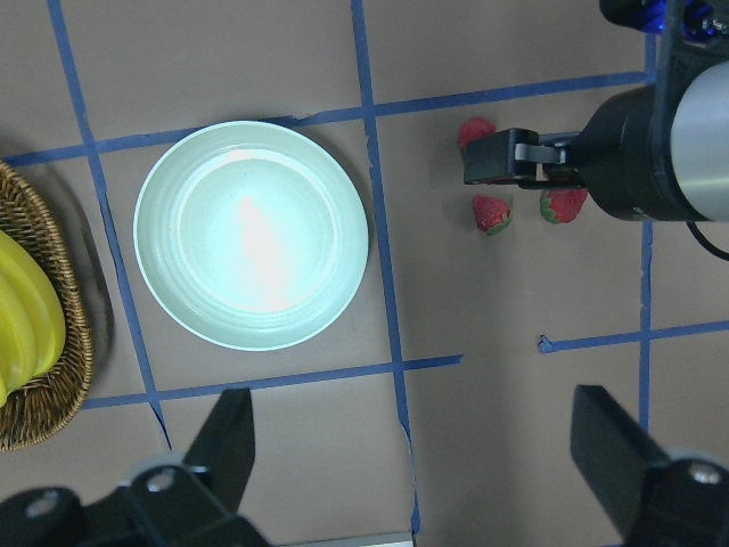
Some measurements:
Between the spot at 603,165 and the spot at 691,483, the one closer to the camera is the spot at 691,483.
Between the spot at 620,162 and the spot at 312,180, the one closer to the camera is the spot at 620,162.
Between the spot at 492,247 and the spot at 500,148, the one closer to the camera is the spot at 500,148.
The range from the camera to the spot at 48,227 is four hundred thirty-three millimetres.
